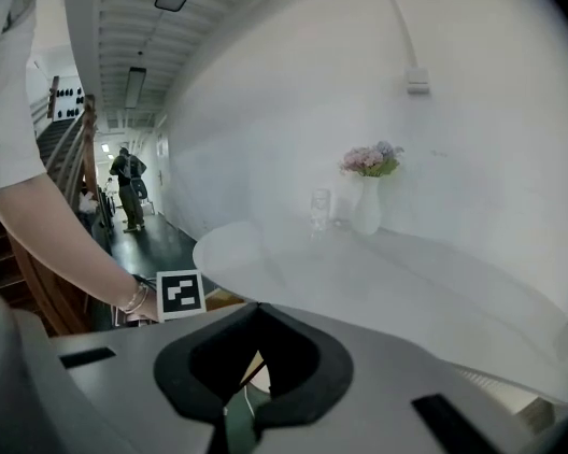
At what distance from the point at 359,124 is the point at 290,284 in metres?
0.673

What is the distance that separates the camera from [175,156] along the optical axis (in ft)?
6.710

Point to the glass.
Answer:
(322, 210)

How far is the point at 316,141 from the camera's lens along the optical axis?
727 millimetres

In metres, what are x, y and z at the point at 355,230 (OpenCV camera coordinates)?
(0.262, 0.014, 0.580)

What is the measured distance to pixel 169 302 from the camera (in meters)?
0.175

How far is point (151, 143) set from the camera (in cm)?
334.8

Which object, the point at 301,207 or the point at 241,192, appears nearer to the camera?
the point at 301,207

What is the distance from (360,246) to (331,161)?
42.1 cm

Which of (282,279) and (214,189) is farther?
(214,189)

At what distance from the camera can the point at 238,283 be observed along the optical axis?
309mm

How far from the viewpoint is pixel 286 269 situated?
0.367 meters

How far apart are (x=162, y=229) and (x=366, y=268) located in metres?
3.593

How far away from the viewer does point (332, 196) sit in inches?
29.24

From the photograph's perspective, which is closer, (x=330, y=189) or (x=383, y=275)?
(x=383, y=275)

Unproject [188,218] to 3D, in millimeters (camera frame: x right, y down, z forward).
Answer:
(-1382, -119, 2121)

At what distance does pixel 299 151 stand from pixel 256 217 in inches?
21.29

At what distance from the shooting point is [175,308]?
0.176 meters
